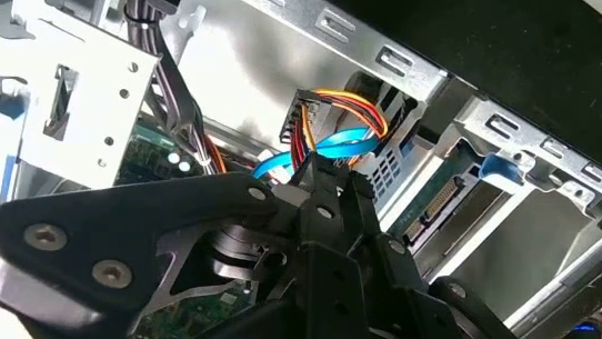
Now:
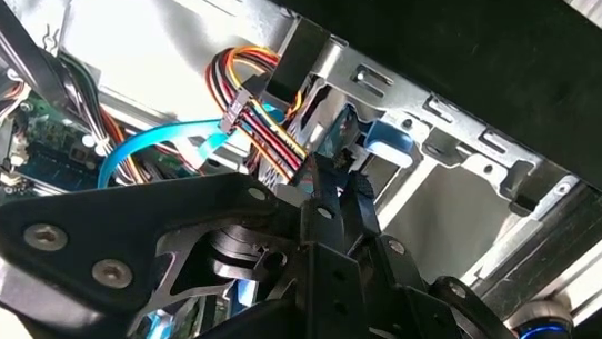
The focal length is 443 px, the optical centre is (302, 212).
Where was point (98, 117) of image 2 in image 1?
[203, 142]
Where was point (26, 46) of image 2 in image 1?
[178, 87]
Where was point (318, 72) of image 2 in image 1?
[459, 119]
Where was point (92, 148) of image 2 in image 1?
[176, 164]
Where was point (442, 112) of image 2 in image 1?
[554, 150]
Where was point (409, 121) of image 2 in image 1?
[519, 155]
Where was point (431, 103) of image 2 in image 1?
[547, 143]
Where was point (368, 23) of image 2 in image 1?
[512, 84]
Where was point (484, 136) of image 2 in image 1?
[586, 168]
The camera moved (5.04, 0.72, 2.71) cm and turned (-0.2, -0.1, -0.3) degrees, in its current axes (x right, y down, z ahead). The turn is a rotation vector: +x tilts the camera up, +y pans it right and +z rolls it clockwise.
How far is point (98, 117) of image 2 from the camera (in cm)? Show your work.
Same point in image 1: (203, 142)
Lens distortion: small
With the camera's turn undone = (203, 142) rotated by (0.2, 0.1, 0.3) degrees = (204, 140)
Parallax in x = 204 − 98 = 106 px
Pixels from centre = 204 − 302 = -98 px
Depth = (focal length × move right − pixels from centre × move ahead) ÷ parallax = (443 × 5.04 − (-98) × 2.71) ÷ 106 = (2232.72 − (-265.58)) ÷ 106 = 2498.3 ÷ 106 = 23.6 cm
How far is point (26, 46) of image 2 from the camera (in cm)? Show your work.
Same point in image 1: (178, 87)
Lens distortion: small
With the camera's turn undone = (178, 87) rotated by (0.2, 0.1, 0.3) degrees = (179, 85)
Parallax in x = 179 − 26 = 153 px
Pixels from centre = 179 − 302 = -123 px
Depth = (focal length × move right − pixels from centre × move ahead) ÷ parallax = (443 × 5.04 − (-123) × 2.71) ÷ 153 = (2232.72 − (-333.33)) ÷ 153 = 2566.05 ÷ 153 = 16.8 cm
